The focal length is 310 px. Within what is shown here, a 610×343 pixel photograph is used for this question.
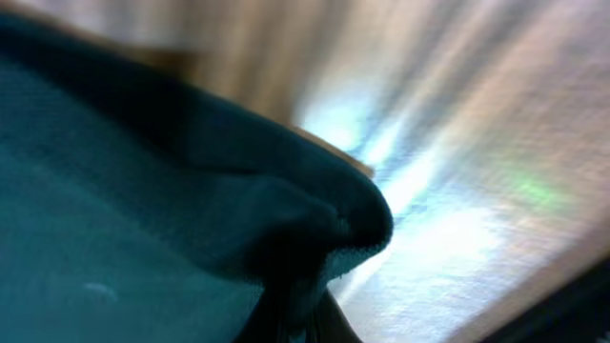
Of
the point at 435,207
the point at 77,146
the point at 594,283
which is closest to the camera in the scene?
the point at 77,146

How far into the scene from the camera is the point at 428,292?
0.369 feet

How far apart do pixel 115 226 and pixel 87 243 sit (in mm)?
11

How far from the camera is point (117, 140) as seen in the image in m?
0.062

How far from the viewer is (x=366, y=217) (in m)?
0.081

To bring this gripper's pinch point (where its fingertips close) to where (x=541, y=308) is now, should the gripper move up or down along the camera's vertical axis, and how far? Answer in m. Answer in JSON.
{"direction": "down", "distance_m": 0.021}

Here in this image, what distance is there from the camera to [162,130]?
6.1cm

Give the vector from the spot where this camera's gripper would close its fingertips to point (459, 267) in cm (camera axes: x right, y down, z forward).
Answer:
(5.3, -0.2, 0.9)

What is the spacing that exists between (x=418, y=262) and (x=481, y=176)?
3.6 centimetres

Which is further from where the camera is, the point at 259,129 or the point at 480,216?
the point at 480,216

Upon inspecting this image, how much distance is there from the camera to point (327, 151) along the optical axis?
0.222ft

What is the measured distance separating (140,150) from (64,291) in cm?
6.2

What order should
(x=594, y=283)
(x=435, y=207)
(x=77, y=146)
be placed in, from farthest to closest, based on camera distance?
(x=594, y=283)
(x=435, y=207)
(x=77, y=146)

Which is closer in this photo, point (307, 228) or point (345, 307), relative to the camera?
point (307, 228)

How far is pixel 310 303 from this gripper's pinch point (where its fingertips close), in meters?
0.026

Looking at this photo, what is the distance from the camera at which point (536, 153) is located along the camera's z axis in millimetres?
75

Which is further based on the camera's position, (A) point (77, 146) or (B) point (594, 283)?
(B) point (594, 283)

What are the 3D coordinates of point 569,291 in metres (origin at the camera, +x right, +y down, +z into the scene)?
(0.103, 0.046, 0.118)

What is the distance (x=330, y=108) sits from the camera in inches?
2.46

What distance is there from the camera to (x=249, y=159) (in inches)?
2.63

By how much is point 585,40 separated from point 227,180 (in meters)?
0.077

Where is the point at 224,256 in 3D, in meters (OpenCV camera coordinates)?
(-0.021, 0.024, 0.085)

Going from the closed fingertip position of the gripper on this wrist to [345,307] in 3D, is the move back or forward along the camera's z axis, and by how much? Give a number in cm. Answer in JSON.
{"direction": "forward", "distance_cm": 1.8}

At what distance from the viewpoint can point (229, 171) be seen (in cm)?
6.8

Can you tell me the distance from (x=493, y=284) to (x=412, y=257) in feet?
0.135

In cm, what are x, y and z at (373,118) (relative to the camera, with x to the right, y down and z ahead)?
(1.5, -1.1, 6.5)
